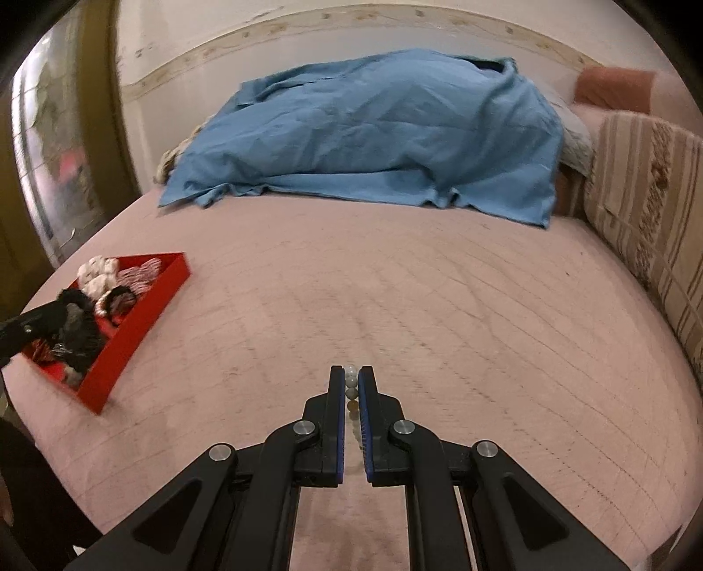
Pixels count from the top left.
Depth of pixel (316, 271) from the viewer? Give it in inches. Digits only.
12.8
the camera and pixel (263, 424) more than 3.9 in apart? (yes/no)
yes
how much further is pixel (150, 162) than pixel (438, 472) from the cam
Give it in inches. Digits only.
34.3
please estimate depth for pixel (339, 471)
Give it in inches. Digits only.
2.5
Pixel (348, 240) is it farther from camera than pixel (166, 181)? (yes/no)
no
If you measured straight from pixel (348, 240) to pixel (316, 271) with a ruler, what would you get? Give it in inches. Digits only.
3.3
